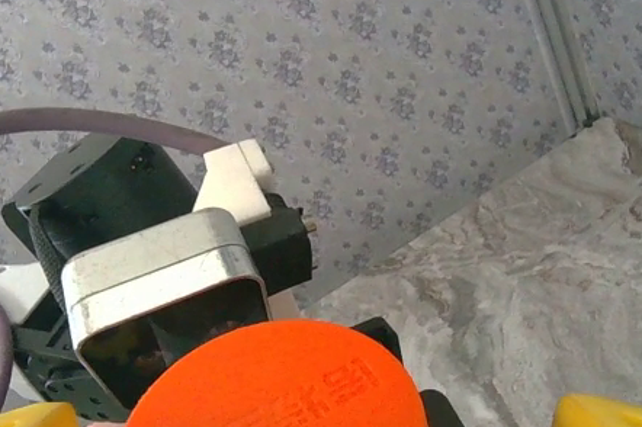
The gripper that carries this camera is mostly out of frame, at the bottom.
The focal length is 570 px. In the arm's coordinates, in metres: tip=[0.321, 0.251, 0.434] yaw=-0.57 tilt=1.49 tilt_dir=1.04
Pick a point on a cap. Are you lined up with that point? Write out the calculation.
Cap: pixel (272, 421)
Going straight down, the gripper lands at: (316, 425)
Gap right in the picture ≈ -0.003 m
Gap up in the picture ≈ -0.004 m
Picture right, in the arm's axes = (cos(yaw), sin(yaw)) = (cos(-0.57), sin(-0.57)) = (0.842, -0.540)
Picture up, in the arm's axes = (-sin(yaw), cos(yaw)) = (0.540, 0.842)
Move = gap right × picture right + gap up × picture up = -0.003 × (0.842, -0.540) + (-0.004) × (0.540, 0.842) = (-0.005, -0.002) m
Target = tip + move = (0.321, 0.251) + (-0.005, -0.002) = (0.316, 0.249) m
Length of the move = √((-0.005)² + (-0.002)²) = 0.005 m
Lined up (within 0.02 m)? 0.005 < 0.02, so yes
